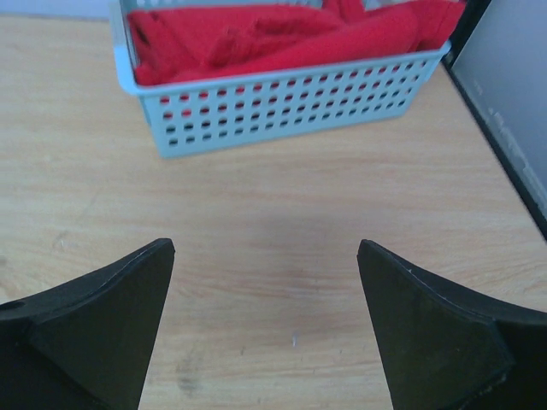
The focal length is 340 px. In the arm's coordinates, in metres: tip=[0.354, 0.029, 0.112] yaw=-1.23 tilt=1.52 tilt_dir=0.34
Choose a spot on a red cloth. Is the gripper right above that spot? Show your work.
Red cloth: pixel (191, 43)
Where the gripper would land: (261, 325)
Gap right in the picture ≈ -0.078 m
Gap up in the picture ≈ 0.259 m
Picture right, in the arm's axes = (cos(yaw), sin(yaw)) = (cos(-1.23), sin(-1.23)) = (0.334, -0.942)
Picture up, in the arm's axes = (-sin(yaw), cos(yaw)) = (0.942, 0.334)
Move = gap right * picture right + gap up * picture up = -0.078 * (0.334, -0.942) + 0.259 * (0.942, 0.334) = (0.218, 0.160) m
Goal = tip + move = (0.354, 0.029) + (0.218, 0.160) = (0.572, 0.189) m
Distance to move = sqrt(0.218^2 + 0.160^2) = 0.270 m
Lined up (within 0.02 m)? 0.270 >= 0.02, so no
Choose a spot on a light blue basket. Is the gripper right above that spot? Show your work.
Light blue basket: pixel (197, 117)
Where the gripper would land: (261, 325)
Gap right in the picture ≈ -0.058 m
Gap up in the picture ≈ 0.151 m
Picture right, in the arm's axes = (cos(yaw), sin(yaw)) = (cos(-1.23), sin(-1.23)) = (0.334, -0.942)
Picture up, in the arm's axes = (-sin(yaw), cos(yaw)) = (0.942, 0.334)
Move = gap right * picture right + gap up * picture up = -0.058 * (0.334, -0.942) + 0.151 * (0.942, 0.334) = (0.123, 0.105) m
Goal = tip + move = (0.354, 0.029) + (0.123, 0.105) = (0.477, 0.134) m
Distance to move = sqrt(0.123^2 + 0.105^2) = 0.162 m
Lined up (within 0.02 m)? 0.162 >= 0.02, so no
